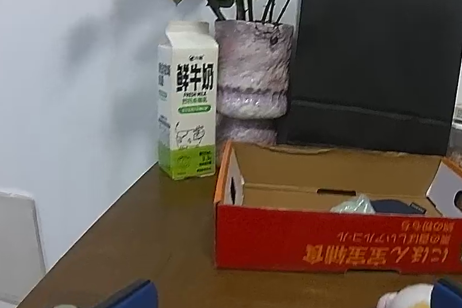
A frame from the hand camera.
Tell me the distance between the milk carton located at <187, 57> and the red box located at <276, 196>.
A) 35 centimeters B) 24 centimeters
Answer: B) 24 centimeters
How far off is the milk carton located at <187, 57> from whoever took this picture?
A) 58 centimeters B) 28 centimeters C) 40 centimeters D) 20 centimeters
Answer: A) 58 centimeters
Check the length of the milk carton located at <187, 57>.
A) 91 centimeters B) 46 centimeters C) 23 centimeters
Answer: C) 23 centimeters
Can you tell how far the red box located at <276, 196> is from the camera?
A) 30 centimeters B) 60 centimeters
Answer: B) 60 centimeters
